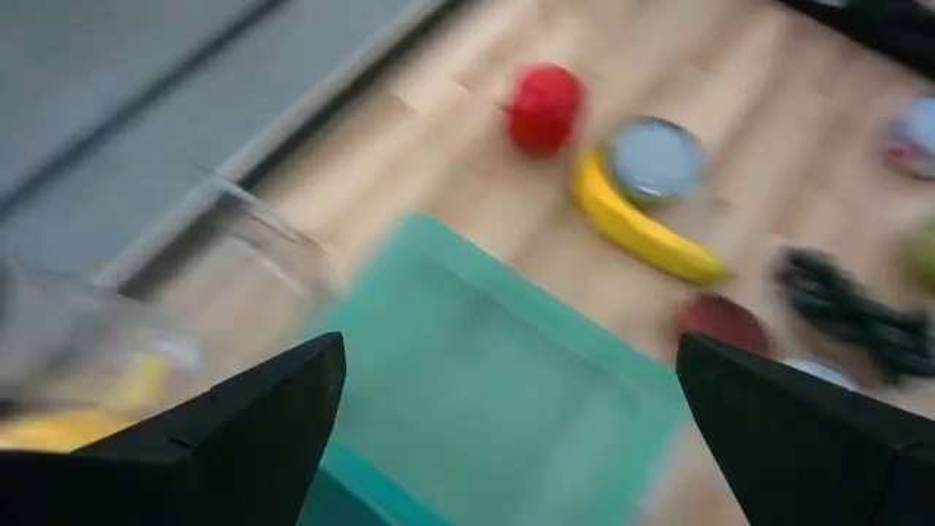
Please provide the camera-relative position of the yellow banana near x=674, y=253 as an (x, y, z) triple in cm, using the convention x right, y down, z forward. Answer: [17.6, -1.1, 40.9]
